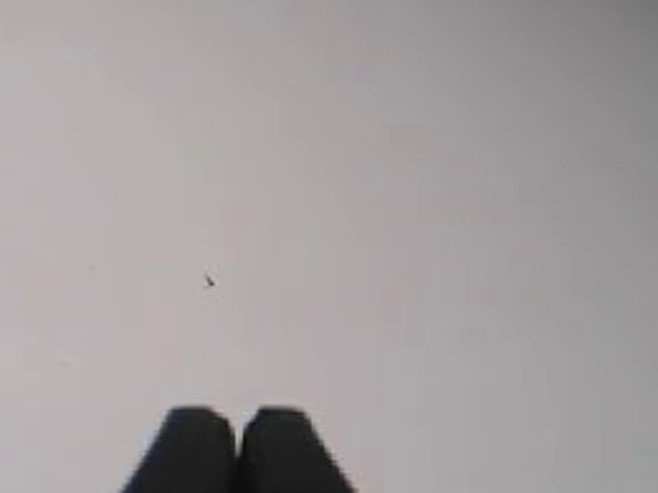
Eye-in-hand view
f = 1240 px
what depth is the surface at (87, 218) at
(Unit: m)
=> I'd estimate 0.460 m.
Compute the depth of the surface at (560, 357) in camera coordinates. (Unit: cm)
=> Looks like 41.0 cm.
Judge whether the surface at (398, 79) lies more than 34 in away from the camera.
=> no
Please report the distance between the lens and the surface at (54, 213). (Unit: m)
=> Maybe 0.461 m.
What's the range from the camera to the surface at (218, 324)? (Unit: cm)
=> The depth is 41.4 cm.
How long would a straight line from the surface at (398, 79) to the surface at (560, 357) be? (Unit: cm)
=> It comes to 18.5 cm.
